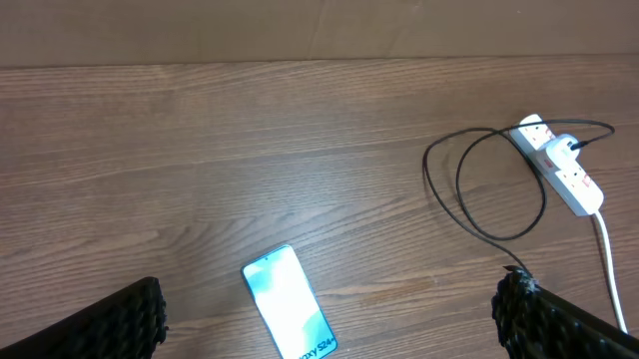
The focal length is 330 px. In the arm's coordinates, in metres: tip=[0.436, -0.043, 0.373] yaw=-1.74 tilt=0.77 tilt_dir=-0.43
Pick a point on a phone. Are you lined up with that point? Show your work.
Phone: at (278, 284)
Where the gripper would land if lowered vertically: (253, 277)
Error right in the picture ≈ 0.033 m
Error up in the picture ≈ -0.010 m
Picture right, in the arm's axes = (cos(yaw), sin(yaw)) = (cos(-1.74), sin(-1.74)) = (-0.168, -0.986)
Picture up, in the arm's axes = (-sin(yaw), cos(yaw)) = (0.986, -0.168)
Move = error right × picture right + error up × picture up = 0.033 × (-0.168, -0.986) + (-0.010) × (0.986, -0.168) = (-0.015, -0.031) m
New position = tip + move = (0.436, -0.043) + (-0.015, -0.031) = (0.421, -0.074) m
Length of the move = √((-0.015)² + (-0.031)²) = 0.034 m
Lined up (within 0.02 m)? 0.034 ≥ 0.02, so no
